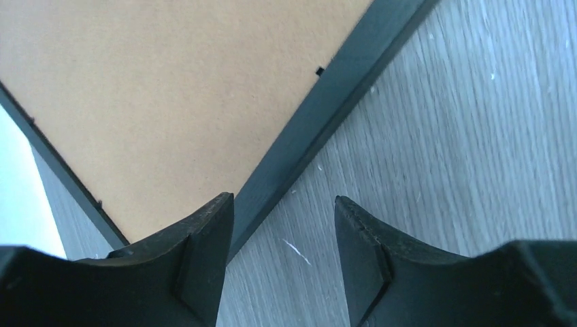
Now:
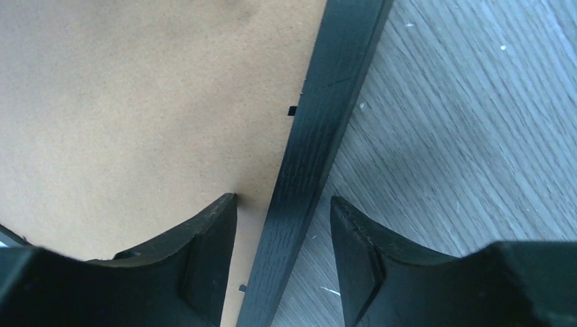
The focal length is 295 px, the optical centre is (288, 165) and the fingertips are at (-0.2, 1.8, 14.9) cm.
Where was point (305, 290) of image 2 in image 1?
[268, 239]
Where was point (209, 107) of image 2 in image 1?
[253, 49]
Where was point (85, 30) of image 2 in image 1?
out of view
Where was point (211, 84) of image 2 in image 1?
[262, 31]
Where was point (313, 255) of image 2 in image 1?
[287, 209]
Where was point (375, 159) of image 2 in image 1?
[367, 137]
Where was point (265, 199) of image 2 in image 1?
[266, 142]
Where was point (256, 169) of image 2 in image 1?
[271, 113]
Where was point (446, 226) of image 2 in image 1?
[404, 210]
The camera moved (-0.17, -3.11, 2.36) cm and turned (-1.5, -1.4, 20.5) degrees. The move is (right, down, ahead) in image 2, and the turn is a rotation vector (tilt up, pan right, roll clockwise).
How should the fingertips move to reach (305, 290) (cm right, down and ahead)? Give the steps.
In image 1: (268, 239)
Lens distortion: small
Corrected for the turn = (268, 239) rotated by (1.5, 1.4, -20.5) degrees = (301, 232)
Disparity in y = 232 − 290 = -58 px
Pixels from centre = 232 − 165 = 67 px
Depth = (focal length × move down − pixels from centre × move ahead) / disparity = (295 × (-3.11) − 67 × 2.36) / (-58) = (-917.45 − 158.12) / (-58) = -1075.57 / (-58) = 18.5 cm
Right of the camera = (x − centre x) × depth / focal length = (305 − 288) × 18.5 / 295 = 1.1 cm
Down from the camera = (y − centre y) × depth / focal length = (290 − 165) × 18.5 / 295 = 7.8 cm
Offset = (right, down, depth) − fingertips = (1.1, 7.8, 18.5) − (-0.2, 1.8, 14.9) = (1.3, 6.0, 3.6) cm
Between the fingers? no
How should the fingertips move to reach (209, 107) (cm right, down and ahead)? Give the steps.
In image 1: (253, 49)
Lens distortion: small
Corrected for the turn = (253, 49) rotated by (1.5, 1.4, -20.5) degrees = (220, 59)
Disparity in y = 59 − 107 = -48 px
Pixels from centre = 59 − 165 = -106 px
Depth = (focal length × move down − pixels from centre × move ahead) / disparity = (295 × (-3.11) − (-106) × 2.36) / (-48) = (-917.45 − (-250.16)) / (-48) = -667.29 / (-48) = 13.9 cm
Right of the camera = (x − centre x) × depth / focal length = (209 − 288) × 13.9 / 295 = -3.7 cm
Down from the camera = (y − centre y) × depth / focal length = (107 − 165) × 13.9 / 295 = -2.7 cm
Offset = (right, down, depth) − fingertips = (-3.7, -2.7, 13.9) − (-0.2, 1.8, 14.9) = (-3.5, -4.5, -1.0) cm
Between the fingers? no
